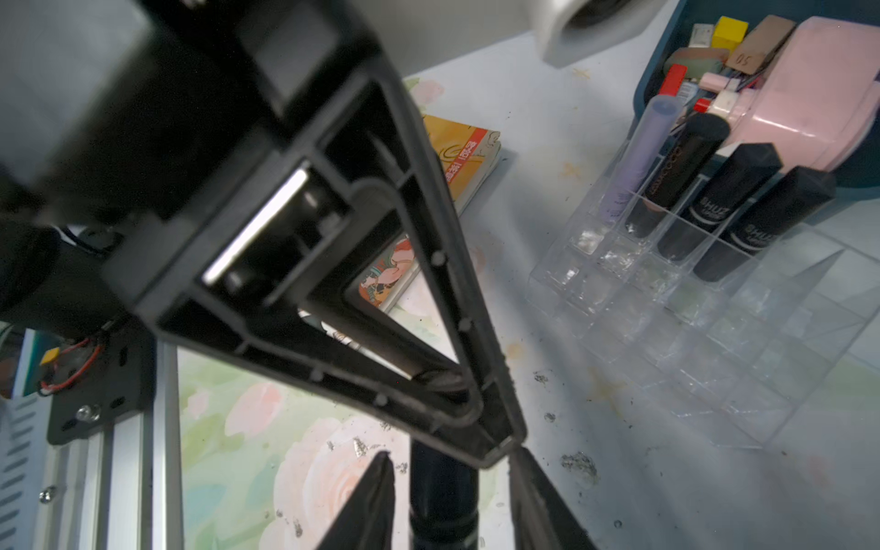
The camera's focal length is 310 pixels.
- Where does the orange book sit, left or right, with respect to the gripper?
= right
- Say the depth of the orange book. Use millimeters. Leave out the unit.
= 277
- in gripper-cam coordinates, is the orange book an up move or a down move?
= up
